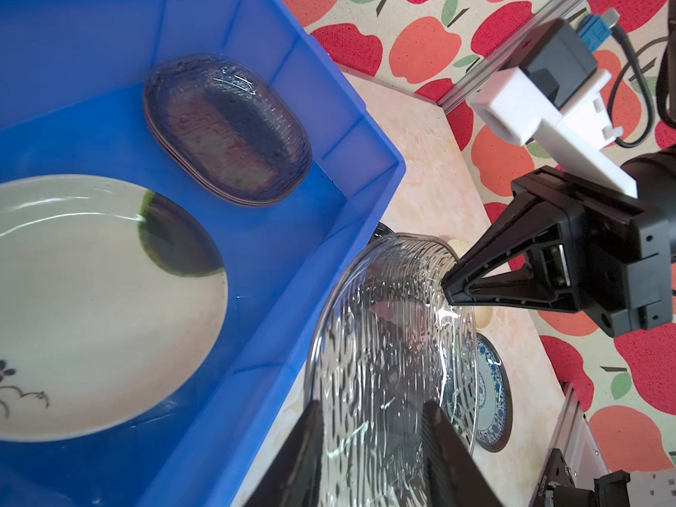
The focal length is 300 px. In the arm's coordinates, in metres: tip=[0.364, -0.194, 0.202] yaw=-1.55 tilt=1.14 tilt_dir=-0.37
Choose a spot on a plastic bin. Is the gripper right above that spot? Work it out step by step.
Plastic bin: at (276, 268)
Where the gripper would land: (257, 424)
Gap right in the picture ≈ 0.031 m
Gap up in the picture ≈ 0.129 m
Picture right, in the arm's axes = (cos(yaw), sin(yaw)) = (cos(-1.55), sin(-1.55)) = (0.021, -1.000)
Picture up, in the arm's axes = (-sin(yaw), cos(yaw)) = (1.000, 0.021)
Move = gap right * picture right + gap up * picture up = 0.031 * (0.021, -1.000) + 0.129 * (1.000, 0.021) = (0.130, -0.028) m
Goal = tip + move = (0.364, -0.194) + (0.130, -0.028) = (0.494, -0.222) m
Length of the move = sqrt(0.130^2 + (-0.028)^2) = 0.133 m
Lined up (within 0.02 m)? 0.133 >= 0.02, so no
